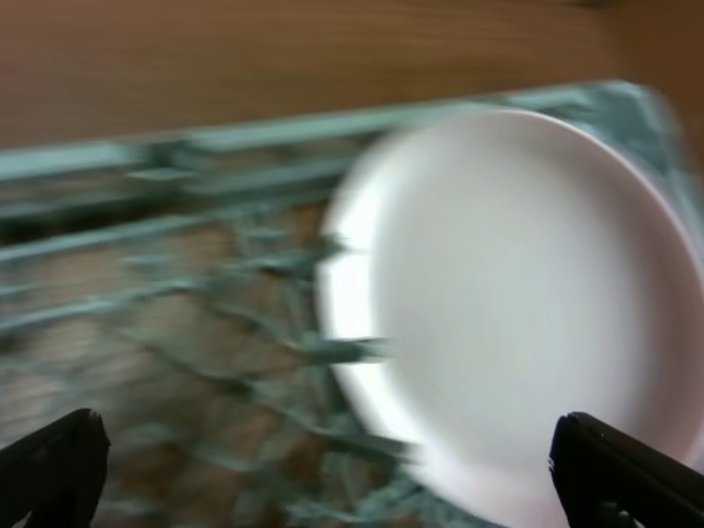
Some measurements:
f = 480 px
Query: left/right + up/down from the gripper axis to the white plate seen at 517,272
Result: right 120 millimetres / down 62 millimetres
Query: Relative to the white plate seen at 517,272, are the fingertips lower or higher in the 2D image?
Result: lower
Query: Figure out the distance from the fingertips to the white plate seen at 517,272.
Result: ~245 millimetres
